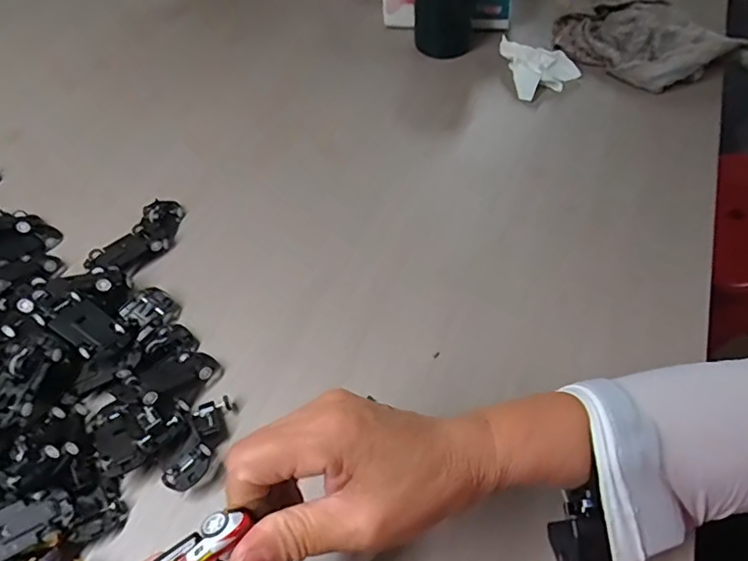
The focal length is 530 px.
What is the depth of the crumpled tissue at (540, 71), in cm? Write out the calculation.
Edge pixels: (502, 36), (580, 76)
Physical span ≈ 10.2 cm
Span in the image = √((580 - 502)² + (76 - 36)²) = 88 px
Distance from the camera = focal length · physical span / span in the image = 530 · 10.2 / 88 = 61.4 cm
